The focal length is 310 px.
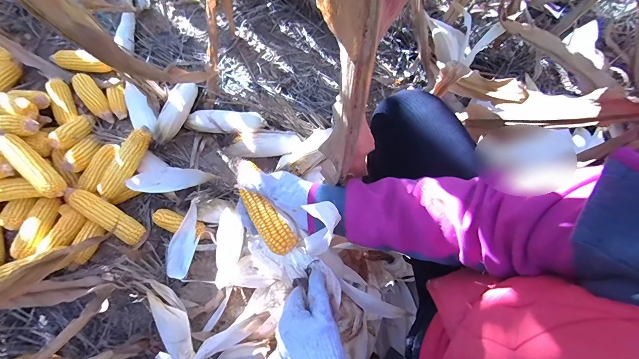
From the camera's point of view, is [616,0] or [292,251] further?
[616,0]

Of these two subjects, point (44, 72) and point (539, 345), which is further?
point (44, 72)

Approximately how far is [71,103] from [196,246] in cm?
54.6

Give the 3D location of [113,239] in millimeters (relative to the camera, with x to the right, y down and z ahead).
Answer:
(-516, 151, 779)

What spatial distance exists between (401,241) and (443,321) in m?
0.108

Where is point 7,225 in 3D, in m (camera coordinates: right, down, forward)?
(-0.760, 0.112, 0.757)

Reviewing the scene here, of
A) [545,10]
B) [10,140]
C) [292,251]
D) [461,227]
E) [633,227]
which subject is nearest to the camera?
[633,227]

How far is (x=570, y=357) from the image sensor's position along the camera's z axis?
0.556 feet

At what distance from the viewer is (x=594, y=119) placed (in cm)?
33.3

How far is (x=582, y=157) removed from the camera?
0.383 metres

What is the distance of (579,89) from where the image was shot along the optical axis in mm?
882

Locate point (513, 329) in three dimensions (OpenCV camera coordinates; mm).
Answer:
(143, 111, 229)

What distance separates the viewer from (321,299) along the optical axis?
0.390 m

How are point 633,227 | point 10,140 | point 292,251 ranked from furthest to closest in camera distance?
point 10,140
point 292,251
point 633,227

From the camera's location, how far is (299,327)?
364mm

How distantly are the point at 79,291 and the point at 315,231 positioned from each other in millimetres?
541

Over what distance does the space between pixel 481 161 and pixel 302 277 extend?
0.293 m

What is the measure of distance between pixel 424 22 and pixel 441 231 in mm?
577

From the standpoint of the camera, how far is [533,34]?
27.15 inches

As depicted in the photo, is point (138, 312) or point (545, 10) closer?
point (138, 312)

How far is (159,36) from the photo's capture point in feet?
2.965

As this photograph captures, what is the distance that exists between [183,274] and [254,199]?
0.454 meters

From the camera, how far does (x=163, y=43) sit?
2.947 feet
